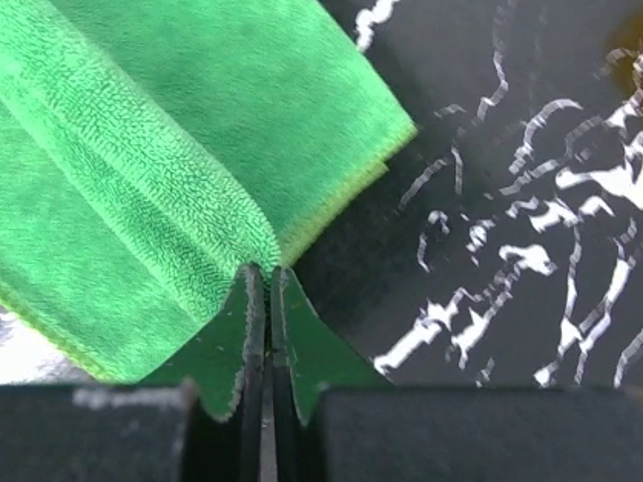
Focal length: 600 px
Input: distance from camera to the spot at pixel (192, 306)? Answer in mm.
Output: 160 mm
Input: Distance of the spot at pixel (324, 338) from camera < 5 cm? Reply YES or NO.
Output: NO
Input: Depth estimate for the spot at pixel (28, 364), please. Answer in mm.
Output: 201 mm
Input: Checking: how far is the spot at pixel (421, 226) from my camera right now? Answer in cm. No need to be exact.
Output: 23 cm
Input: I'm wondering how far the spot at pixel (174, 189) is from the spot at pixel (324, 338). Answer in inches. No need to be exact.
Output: 3 in
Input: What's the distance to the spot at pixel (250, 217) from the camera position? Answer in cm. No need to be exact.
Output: 15 cm
